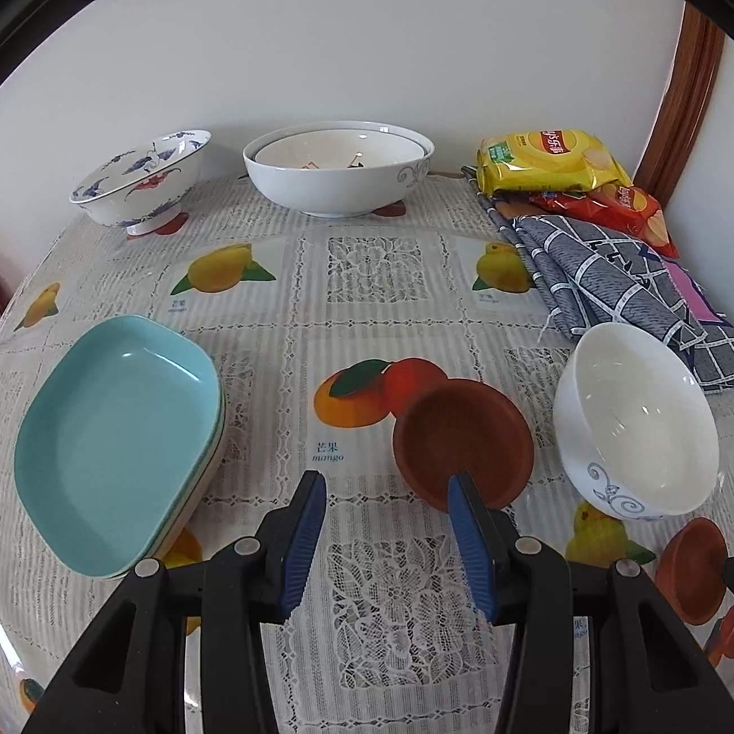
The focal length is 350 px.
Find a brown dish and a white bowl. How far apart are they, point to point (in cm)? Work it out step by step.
Brown dish: pixel (459, 427), depth ≈ 18.0 cm
White bowl: pixel (635, 427), depth ≈ 19.2 cm
Difference in the image plane ≈ 13.1 cm
Depth difference = 19.2 - 18.0 = 1.2 cm
Straight-line distance = √(difference in the image plane² + depth difference²) = √(13.1² + 1.2²) = 13.2 cm
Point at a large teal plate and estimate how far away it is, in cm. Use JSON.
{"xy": [117, 429], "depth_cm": 16.6}
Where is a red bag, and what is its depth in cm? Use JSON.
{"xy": [629, 210], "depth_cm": 30.3}
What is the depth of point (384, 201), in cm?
28.4
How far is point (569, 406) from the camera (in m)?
0.155
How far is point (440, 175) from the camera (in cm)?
39.7
